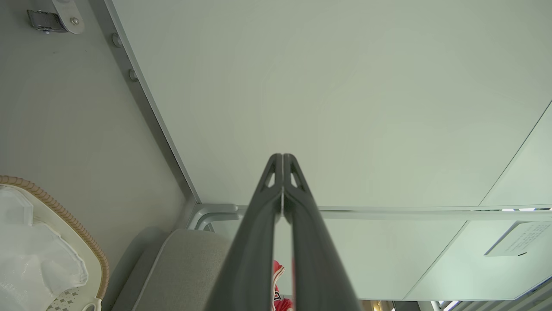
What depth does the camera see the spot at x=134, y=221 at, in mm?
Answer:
631
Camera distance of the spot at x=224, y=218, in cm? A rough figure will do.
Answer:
91
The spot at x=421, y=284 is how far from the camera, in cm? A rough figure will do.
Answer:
129
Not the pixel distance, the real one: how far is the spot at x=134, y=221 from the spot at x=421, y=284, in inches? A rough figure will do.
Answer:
65
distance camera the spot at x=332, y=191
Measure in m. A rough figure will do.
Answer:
0.80
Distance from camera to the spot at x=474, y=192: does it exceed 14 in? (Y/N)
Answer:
Y
